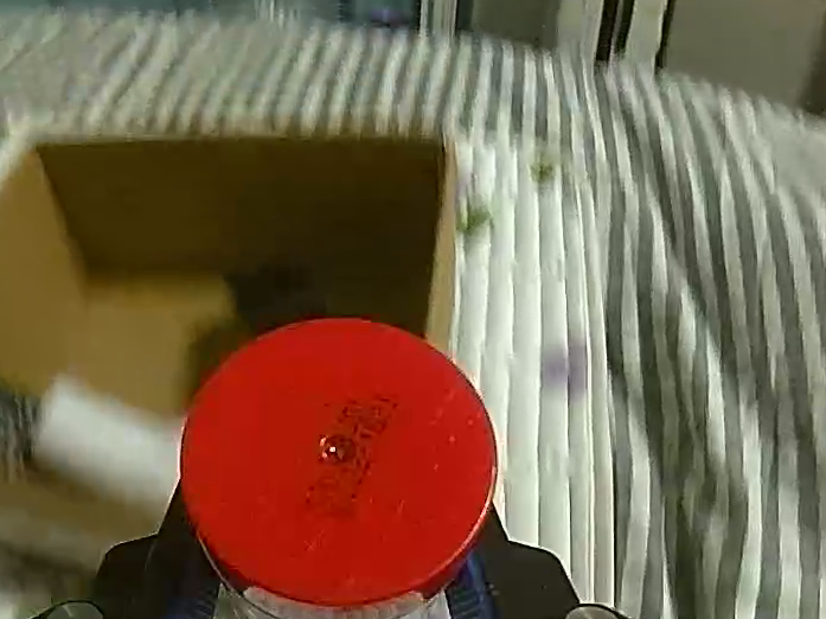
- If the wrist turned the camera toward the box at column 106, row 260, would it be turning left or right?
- Left
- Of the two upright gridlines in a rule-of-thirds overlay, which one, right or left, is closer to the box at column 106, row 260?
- Left
